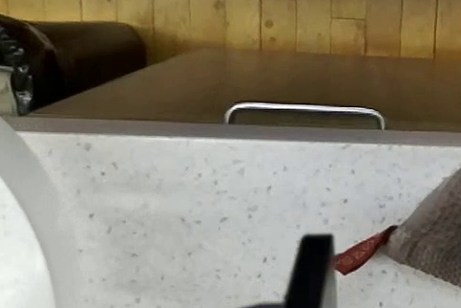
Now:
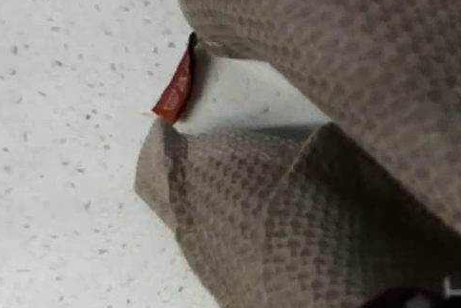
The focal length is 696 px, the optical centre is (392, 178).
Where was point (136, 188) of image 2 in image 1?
out of view
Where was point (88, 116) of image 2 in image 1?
out of view
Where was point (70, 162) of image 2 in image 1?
out of view
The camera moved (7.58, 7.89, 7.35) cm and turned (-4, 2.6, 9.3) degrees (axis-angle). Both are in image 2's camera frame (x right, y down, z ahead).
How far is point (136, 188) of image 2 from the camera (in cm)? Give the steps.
In image 1: out of view, so can't triangulate
Estimated depth ≈ 30.1 cm
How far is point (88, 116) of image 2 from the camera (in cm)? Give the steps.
In image 1: out of view, so can't triangulate
Estimated depth ≈ 29.0 cm
